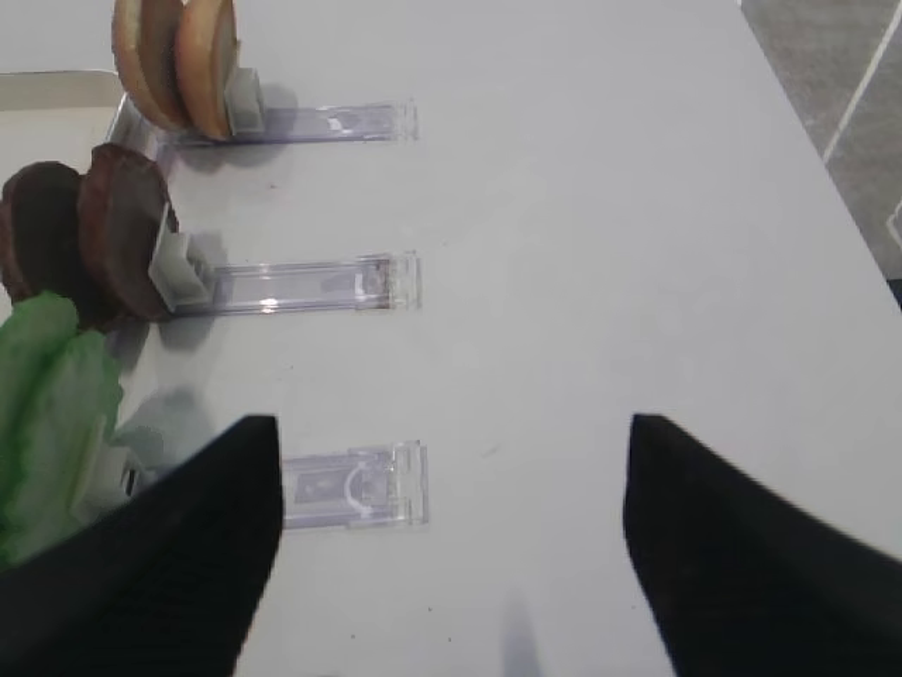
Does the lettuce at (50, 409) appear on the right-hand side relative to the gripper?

No

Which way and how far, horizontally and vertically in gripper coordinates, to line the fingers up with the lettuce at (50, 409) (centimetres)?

Left by 12.4 cm, then down by 3.7 cm

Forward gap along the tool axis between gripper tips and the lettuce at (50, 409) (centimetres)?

Approx. 8.5 cm

